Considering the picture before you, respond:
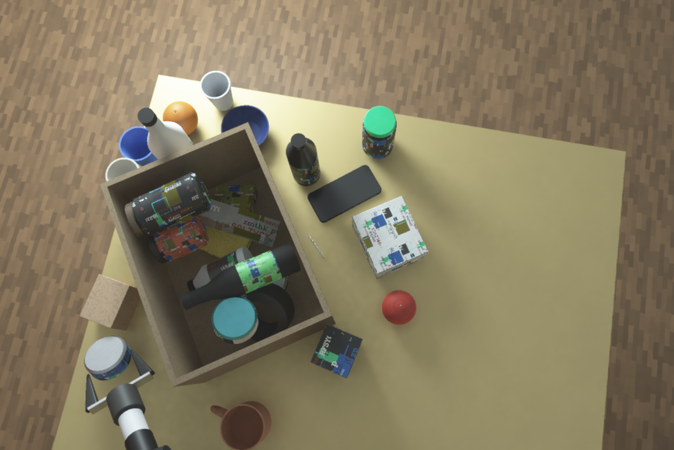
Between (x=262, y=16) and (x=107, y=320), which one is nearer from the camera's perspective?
(x=107, y=320)

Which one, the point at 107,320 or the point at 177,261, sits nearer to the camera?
the point at 107,320

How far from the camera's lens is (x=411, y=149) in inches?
51.51

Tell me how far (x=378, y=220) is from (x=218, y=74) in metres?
0.49

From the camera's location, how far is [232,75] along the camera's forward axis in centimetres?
207.1

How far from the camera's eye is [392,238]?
1.18 metres

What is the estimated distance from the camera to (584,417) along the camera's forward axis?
3.820 feet

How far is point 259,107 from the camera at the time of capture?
1343 mm

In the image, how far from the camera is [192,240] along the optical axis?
1.11 metres

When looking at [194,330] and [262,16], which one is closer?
[194,330]

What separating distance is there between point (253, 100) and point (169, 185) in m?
0.38

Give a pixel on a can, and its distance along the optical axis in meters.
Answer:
[234,320], 1.068 meters

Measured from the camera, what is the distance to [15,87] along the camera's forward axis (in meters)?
2.09

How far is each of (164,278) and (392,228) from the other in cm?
48.7

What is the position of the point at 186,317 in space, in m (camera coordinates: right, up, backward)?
(-0.323, -0.198, -1.232)

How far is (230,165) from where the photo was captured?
1.23 meters

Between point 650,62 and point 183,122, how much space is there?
1676 mm

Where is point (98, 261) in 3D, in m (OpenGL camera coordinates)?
(-0.799, -0.121, -1.926)
